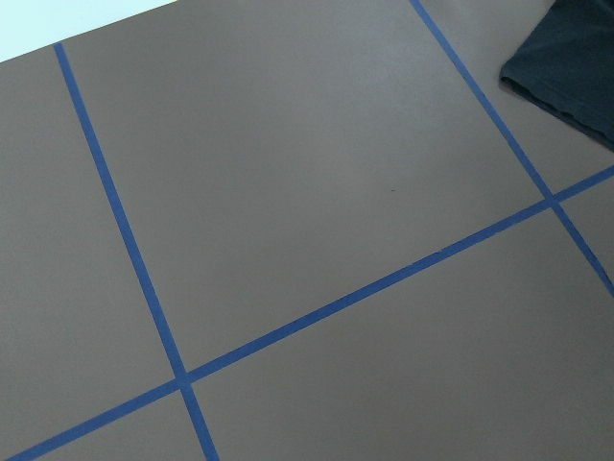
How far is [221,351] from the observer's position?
1.332ft

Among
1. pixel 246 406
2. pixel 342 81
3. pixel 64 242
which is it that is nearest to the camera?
pixel 246 406

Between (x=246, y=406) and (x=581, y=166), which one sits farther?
(x=581, y=166)

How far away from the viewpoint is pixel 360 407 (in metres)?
0.394

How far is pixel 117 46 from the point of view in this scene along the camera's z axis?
1.649 ft

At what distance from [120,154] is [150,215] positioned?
7.7cm

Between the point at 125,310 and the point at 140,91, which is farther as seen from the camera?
the point at 140,91

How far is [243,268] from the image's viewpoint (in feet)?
1.410

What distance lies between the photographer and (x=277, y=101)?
19.18 inches

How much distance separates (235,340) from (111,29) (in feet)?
1.249

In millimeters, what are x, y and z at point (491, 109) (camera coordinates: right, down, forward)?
(203, -135, 491)

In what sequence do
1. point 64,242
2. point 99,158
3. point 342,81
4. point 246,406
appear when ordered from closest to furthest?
point 246,406, point 64,242, point 99,158, point 342,81

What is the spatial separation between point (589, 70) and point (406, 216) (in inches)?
11.25

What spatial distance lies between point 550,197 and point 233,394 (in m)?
0.370

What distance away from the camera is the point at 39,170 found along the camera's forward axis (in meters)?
0.455

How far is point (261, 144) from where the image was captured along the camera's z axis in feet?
1.544

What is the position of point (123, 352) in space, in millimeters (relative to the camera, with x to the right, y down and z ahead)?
(-166, 108, 403)

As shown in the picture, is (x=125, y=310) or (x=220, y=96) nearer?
(x=125, y=310)

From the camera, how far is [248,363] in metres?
0.403

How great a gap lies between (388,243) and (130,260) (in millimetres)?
250

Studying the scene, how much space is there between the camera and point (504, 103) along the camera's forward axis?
0.494m

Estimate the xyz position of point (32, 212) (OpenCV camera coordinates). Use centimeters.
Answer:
(-27.3, -2.0, 44.1)

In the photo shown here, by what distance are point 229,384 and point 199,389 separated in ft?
0.089
